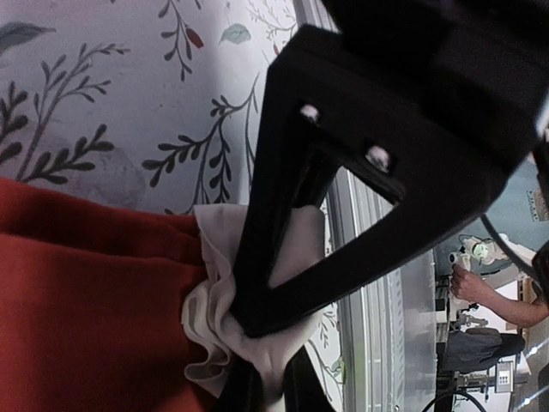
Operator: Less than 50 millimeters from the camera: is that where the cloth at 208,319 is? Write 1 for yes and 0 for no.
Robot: 0
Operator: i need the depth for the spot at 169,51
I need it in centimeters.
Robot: Roughly 9.6 centimeters
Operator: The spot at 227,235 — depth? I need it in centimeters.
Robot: Roughly 8.7 centimeters
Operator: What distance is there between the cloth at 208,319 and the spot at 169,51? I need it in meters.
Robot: Roughly 0.094 meters
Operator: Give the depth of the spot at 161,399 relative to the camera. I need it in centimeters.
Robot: Roughly 6.5 centimeters
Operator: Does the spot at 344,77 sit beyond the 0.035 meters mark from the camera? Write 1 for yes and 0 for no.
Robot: 1
